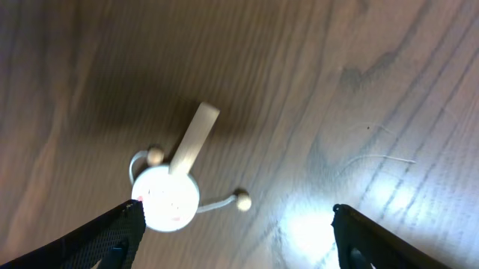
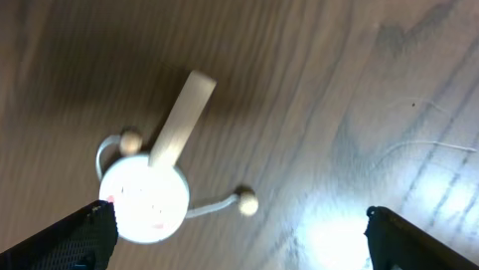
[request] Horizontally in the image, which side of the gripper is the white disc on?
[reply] Left.
